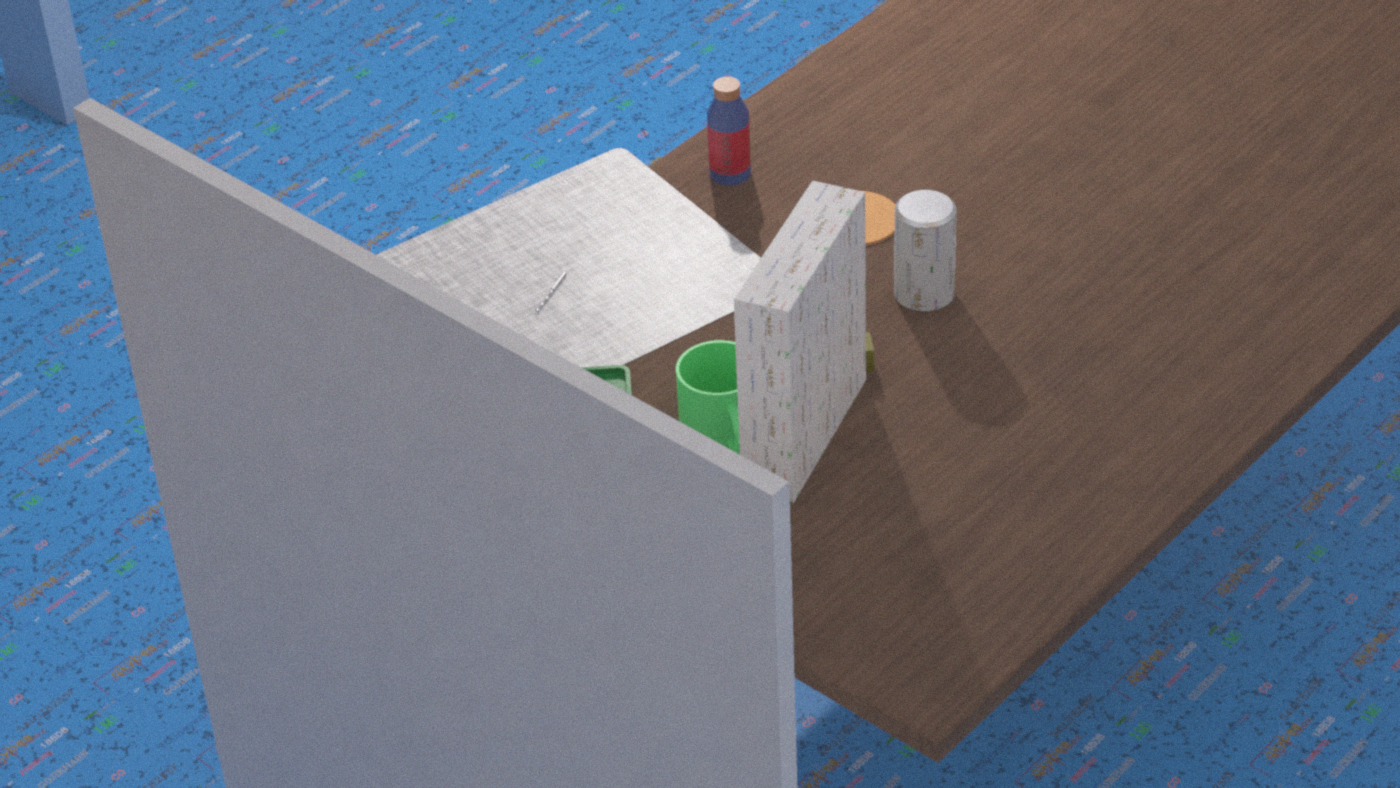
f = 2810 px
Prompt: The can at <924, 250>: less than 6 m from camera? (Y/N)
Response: Y

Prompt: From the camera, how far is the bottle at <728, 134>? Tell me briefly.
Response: Roughly 3.2 m.

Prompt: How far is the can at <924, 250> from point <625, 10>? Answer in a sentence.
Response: I'd say 1.8 m.

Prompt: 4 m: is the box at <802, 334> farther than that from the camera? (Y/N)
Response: N

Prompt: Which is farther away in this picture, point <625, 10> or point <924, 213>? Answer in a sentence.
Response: It's point <625, 10>.

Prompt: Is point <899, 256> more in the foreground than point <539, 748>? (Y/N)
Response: N

